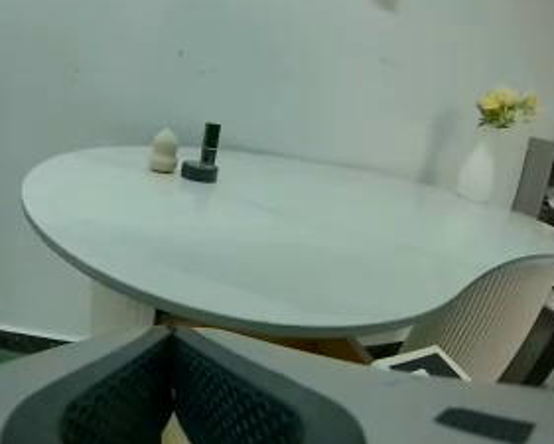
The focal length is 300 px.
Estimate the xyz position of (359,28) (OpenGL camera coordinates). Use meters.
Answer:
(0.257, 0.513, -0.750)

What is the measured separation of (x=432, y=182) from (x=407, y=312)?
0.971 m

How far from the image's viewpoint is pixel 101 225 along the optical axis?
0.640ft

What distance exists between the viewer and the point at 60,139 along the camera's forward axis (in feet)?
1.807

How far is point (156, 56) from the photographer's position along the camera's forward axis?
57.8cm

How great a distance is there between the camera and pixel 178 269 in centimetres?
17.3

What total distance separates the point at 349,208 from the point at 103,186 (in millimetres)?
317

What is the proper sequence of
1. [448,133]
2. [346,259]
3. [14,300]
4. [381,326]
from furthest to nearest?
[448,133], [14,300], [346,259], [381,326]

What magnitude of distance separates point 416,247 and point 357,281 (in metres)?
0.138

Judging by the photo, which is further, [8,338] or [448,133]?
[448,133]

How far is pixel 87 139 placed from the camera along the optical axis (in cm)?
57.9

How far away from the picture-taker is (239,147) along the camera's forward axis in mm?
733

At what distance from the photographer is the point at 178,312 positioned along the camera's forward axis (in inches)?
5.70

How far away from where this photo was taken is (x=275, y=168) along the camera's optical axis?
1.962ft

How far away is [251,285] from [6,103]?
733 mm

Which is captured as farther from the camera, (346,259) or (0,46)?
(0,46)

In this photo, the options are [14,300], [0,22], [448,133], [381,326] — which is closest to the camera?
[381,326]

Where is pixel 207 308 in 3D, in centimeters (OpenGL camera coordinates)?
(-3.3, -4.4, -14.7)

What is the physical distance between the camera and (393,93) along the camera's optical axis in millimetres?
856

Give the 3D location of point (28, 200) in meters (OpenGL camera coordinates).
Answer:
(-0.208, 0.014, -0.194)

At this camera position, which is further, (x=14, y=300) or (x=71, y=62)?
(x=14, y=300)

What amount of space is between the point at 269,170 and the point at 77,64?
19.64 inches

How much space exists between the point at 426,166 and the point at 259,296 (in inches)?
39.28
